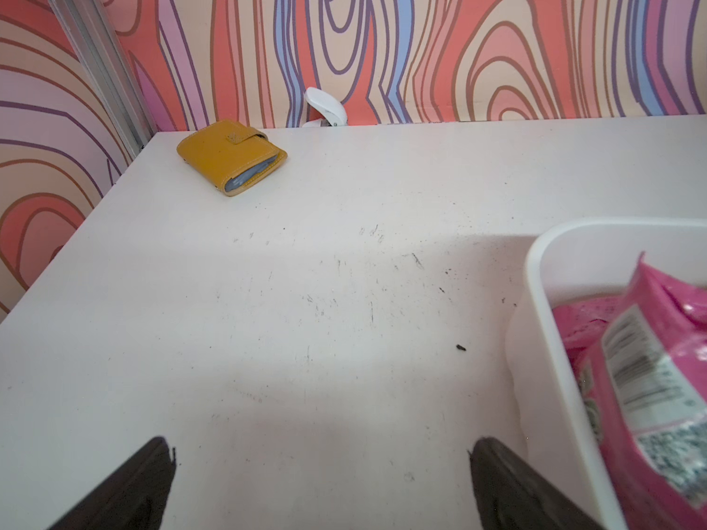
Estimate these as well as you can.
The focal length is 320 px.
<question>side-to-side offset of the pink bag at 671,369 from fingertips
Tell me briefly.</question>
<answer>I'd say 9.5 cm right.</answer>
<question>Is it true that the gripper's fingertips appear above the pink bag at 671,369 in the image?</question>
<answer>No.</answer>
